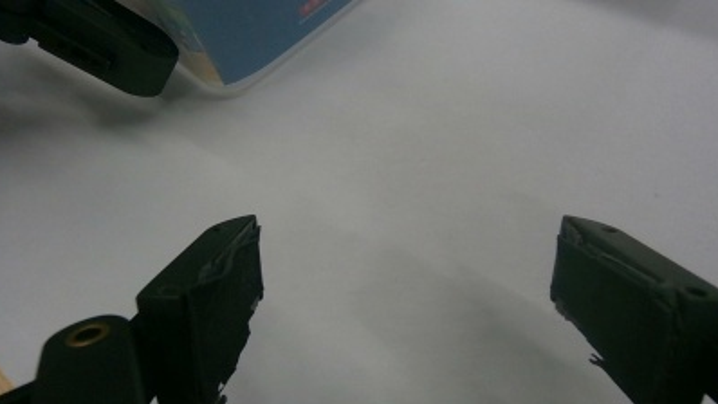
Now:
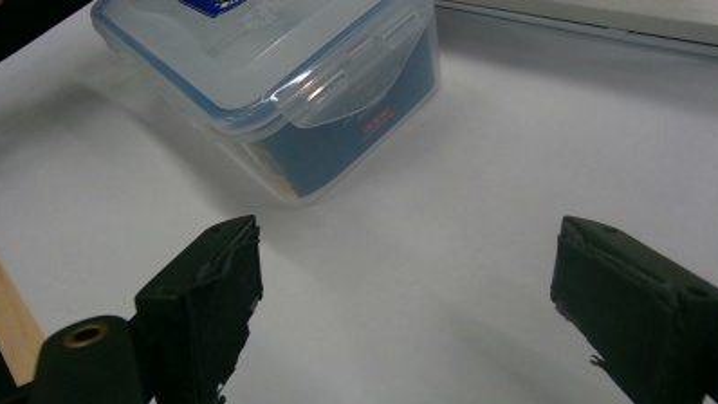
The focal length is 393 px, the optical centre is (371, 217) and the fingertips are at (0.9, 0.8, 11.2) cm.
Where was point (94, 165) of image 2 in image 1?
out of view
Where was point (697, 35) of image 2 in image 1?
out of view
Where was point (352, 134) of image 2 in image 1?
[288, 11]
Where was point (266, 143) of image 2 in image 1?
[183, 4]
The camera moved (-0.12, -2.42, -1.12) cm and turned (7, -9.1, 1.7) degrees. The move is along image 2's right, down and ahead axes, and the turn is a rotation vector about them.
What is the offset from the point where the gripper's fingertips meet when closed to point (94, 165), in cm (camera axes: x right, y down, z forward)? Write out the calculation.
Same point in image 1: out of view, so can't triangulate
Estimated depth: about 25.7 cm
Right of the camera: about -18.3 cm
Down from the camera: about -3.5 cm
From the fingertips = (right, down, depth) - fingertips = (-18.3, -3.5, 25.7) - (0.9, 0.8, 11.2) = (-19.2, -4.3, 14.5) cm
Between the fingers? no
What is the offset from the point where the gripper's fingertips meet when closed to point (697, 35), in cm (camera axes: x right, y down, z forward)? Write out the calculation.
Same point in image 1: out of view, so can't triangulate
Estimated depth: about 18.0 cm
Right of the camera: about 15.1 cm
Down from the camera: about -8.4 cm
From the fingertips = (right, down, depth) - fingertips = (15.1, -8.4, 18.0) - (0.9, 0.8, 11.2) = (14.2, -9.2, 6.8) cm
Between the fingers? no
